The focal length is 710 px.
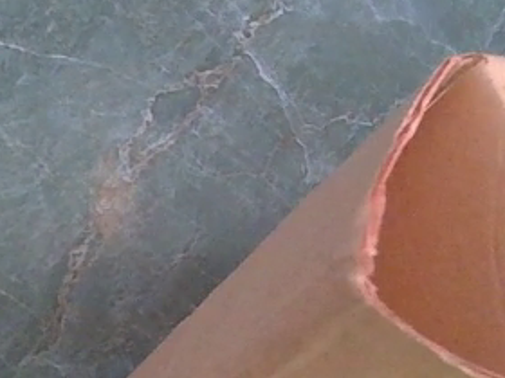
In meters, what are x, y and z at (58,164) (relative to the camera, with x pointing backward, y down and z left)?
(-0.157, -0.005, 0.043)

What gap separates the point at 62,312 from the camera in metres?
0.149

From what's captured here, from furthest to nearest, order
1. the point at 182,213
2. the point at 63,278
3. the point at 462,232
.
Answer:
the point at 182,213, the point at 63,278, the point at 462,232

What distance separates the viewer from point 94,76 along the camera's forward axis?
0.167 meters

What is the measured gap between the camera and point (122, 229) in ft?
0.532

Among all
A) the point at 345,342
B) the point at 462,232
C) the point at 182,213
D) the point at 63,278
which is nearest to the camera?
the point at 345,342

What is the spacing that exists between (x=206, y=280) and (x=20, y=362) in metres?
0.050

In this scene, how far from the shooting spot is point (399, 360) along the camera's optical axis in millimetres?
71

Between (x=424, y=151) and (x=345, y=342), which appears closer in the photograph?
(x=345, y=342)

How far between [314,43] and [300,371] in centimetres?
15.3

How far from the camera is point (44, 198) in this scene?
15.3 cm

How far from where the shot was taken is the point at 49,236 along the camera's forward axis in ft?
0.496

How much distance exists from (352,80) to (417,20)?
0.041 m

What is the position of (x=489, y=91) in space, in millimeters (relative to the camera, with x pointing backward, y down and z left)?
(-91, -12, -28)

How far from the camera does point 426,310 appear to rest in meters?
0.093

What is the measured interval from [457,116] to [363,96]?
5.11 inches

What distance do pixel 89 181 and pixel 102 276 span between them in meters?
0.022

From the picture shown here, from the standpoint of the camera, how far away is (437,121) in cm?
9.5

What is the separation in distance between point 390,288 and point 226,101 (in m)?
0.102

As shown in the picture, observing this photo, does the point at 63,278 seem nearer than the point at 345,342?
No

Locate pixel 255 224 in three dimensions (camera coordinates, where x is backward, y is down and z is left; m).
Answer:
(-0.186, 0.009, 0.000)

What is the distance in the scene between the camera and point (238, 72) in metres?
0.194
